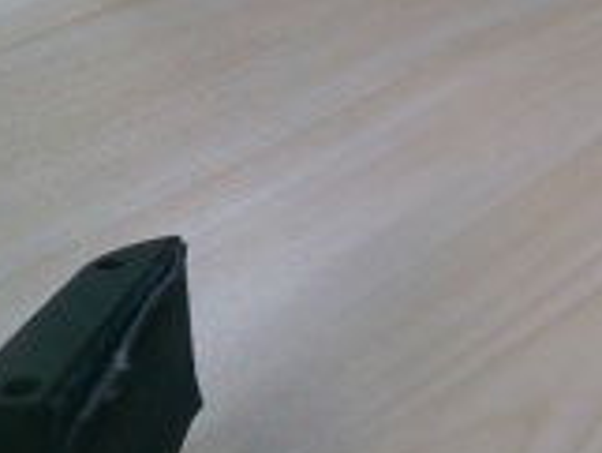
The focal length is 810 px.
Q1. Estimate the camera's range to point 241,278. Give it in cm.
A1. It's roughly 15.5 cm from the lens.

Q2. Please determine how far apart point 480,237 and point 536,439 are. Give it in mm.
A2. They're about 44 mm apart.

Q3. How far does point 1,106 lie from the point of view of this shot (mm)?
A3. 162 mm from the camera.

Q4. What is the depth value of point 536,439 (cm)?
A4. 15.0 cm.

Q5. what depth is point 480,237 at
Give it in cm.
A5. 17.1 cm, roughly.

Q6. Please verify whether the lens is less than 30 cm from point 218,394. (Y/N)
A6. Y

